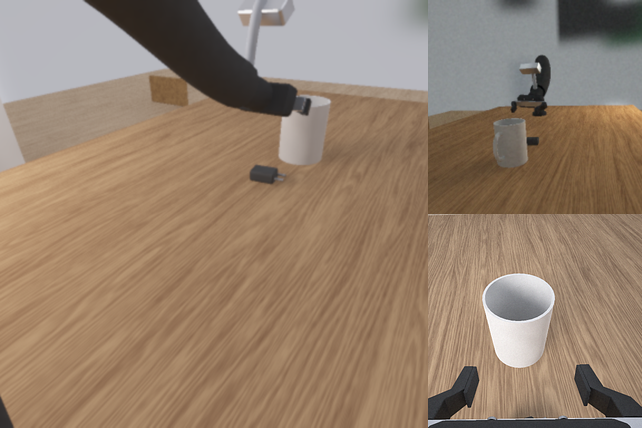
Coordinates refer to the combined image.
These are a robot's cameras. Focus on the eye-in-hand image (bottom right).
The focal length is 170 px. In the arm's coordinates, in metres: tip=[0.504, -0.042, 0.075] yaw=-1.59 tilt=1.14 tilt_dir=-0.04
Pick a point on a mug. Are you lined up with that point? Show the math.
Mug: pixel (519, 306)
Going straight down, the gripper lands at: (524, 406)
Error right in the image ≈ -0.007 m
Error up in the image ≈ 0.140 m
Image right, in the arm's axes = (cos(yaw), sin(yaw)) = (cos(-1.59), sin(-1.59)) = (-0.019, -1.000)
Image up, in the arm's axes = (-sin(yaw), cos(yaw)) = (1.000, -0.019)
Move = error right * image right + error up * image up = -0.007 * (-0.019, -1.000) + 0.140 * (1.000, -0.019) = (0.140, 0.004) m
Goal = tip + move = (0.504, -0.042) + (0.140, 0.004) = (0.644, -0.038) m
Length of the move = sqrt(0.140^2 + 0.004^2) = 0.140 m
Lined up (within 0.02 m)? 0.140 >= 0.02, so no
